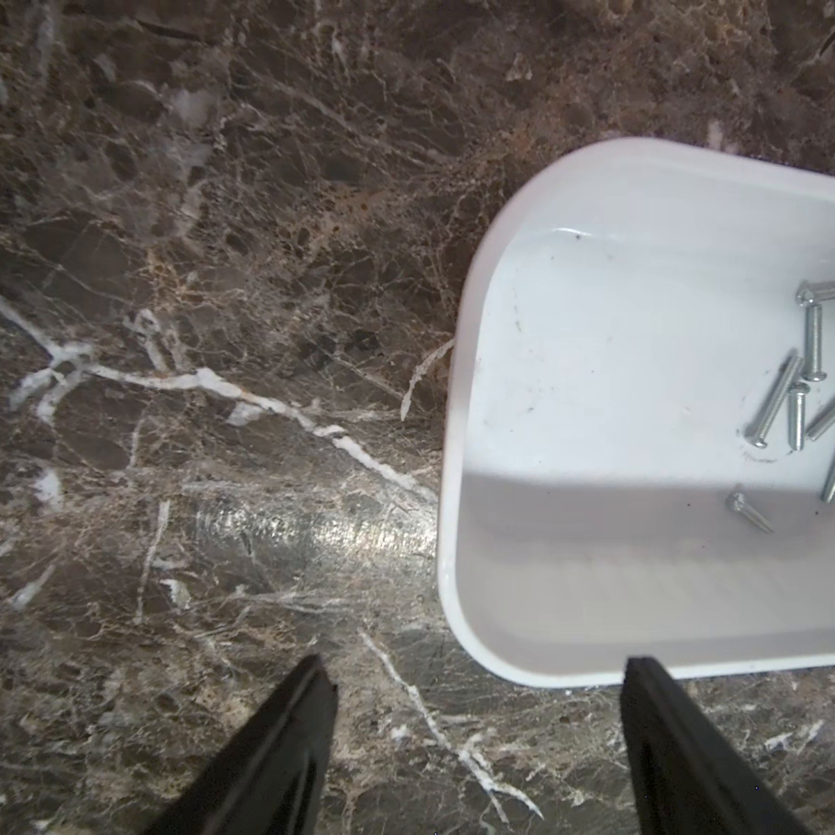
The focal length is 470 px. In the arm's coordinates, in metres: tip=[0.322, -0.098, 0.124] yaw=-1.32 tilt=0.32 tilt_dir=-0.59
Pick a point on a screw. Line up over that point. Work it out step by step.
Screw: at (756, 433)
Going straight down, the gripper lands at: (444, 566)
Gap right in the image ≈ 0.157 m
Gap up in the image ≈ 0.010 m
Image right, in the arm's axes = (cos(yaw), sin(yaw)) = (cos(-1.32), sin(-1.32)) = (0.248, -0.969)
Image up, in the arm's axes = (-sin(yaw), cos(yaw)) = (0.969, 0.248)
Move = gap right × image right + gap up × image up = 0.157 × (0.248, -0.969) + 0.010 × (0.969, 0.248) = (0.049, -0.150) m
Goal = tip + move = (0.322, -0.098) + (0.049, -0.150) = (0.371, -0.248) m
Distance to move = √(0.049² + (-0.150)²) = 0.158 m
Lined up to begin with (within 0.02 m)? 0.158 ≥ 0.02, so no
